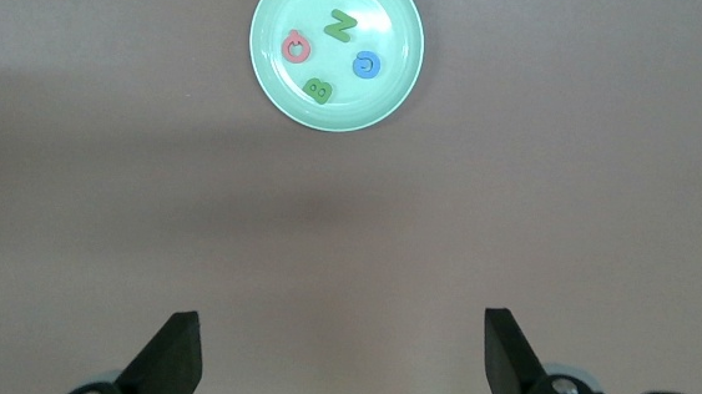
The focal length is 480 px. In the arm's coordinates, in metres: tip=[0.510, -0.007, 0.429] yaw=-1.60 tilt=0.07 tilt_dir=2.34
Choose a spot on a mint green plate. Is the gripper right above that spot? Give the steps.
Mint green plate: at (337, 35)
Spot straight below the gripper: (380, 131)
Offset right in the image: about -0.048 m
Offset up in the image: about 0.116 m
Image right, in the arm's axes = (cos(yaw), sin(yaw)) = (cos(-1.60), sin(-1.60)) = (-0.029, -1.000)
Image up, in the arm's axes = (-sin(yaw), cos(yaw)) = (1.000, -0.029)
Move = offset right * image right + offset up * image up = -0.048 * (-0.029, -1.000) + 0.116 * (1.000, -0.029) = (0.117, 0.045) m
New position = tip + move = (0.510, -0.007) + (0.117, 0.045) = (0.627, 0.038) m
Length of the move = sqrt(0.117^2 + 0.045^2) = 0.125 m
Lined up (within 0.02 m)? 0.125 >= 0.02, so no
